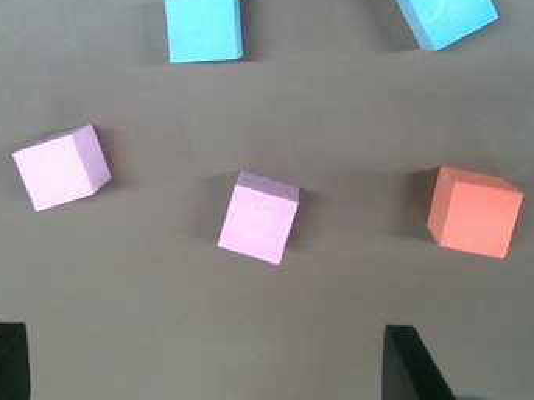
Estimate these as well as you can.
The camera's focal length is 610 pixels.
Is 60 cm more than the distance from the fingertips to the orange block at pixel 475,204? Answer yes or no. Yes.
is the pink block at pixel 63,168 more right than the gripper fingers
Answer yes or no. No.
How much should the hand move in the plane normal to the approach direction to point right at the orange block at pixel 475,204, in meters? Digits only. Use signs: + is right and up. [0.216, -0.034]
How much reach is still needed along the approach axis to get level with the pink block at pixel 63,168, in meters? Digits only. 0.400
